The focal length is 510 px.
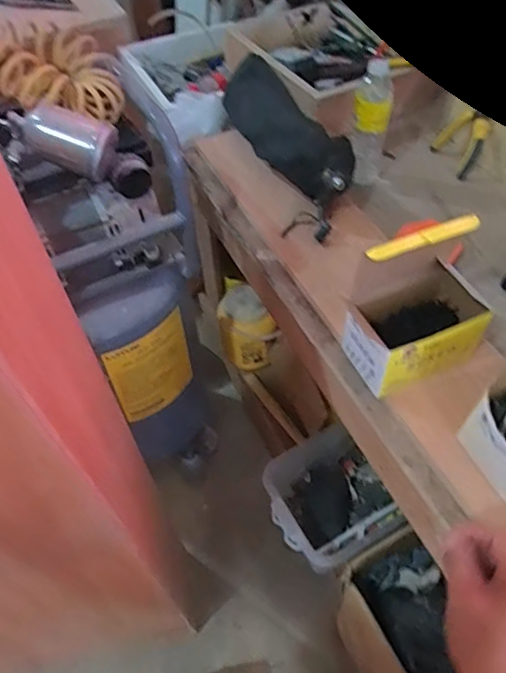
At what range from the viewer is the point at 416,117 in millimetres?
1015

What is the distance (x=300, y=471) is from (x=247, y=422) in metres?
0.420

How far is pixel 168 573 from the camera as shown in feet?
4.127

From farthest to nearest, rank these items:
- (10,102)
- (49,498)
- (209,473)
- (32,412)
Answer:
1. (209,473)
2. (10,102)
3. (49,498)
4. (32,412)

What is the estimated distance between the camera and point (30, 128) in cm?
66.7

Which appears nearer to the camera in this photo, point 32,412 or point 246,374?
point 32,412

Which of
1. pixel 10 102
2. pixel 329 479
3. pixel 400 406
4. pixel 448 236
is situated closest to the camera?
pixel 448 236

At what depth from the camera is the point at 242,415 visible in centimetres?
152.7

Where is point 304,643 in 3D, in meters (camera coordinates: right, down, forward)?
(0.119, 0.707, 1.182)

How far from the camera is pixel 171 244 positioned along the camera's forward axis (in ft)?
3.010

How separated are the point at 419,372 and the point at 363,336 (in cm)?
8.6

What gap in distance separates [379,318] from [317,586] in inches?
32.98

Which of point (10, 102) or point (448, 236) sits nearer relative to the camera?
point (448, 236)

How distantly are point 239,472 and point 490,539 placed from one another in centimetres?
106.0

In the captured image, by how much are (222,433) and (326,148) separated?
3.167 feet

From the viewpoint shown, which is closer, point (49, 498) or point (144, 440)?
point (49, 498)

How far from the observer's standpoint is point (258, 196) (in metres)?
0.874

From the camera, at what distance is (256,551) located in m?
1.281

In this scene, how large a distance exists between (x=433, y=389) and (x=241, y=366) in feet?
2.501

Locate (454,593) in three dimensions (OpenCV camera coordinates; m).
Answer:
(0.146, 0.187, 0.372)

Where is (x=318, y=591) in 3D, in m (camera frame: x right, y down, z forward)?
(0.157, 0.608, 1.224)

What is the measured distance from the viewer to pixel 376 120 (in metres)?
0.819

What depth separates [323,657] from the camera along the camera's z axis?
115.8 centimetres
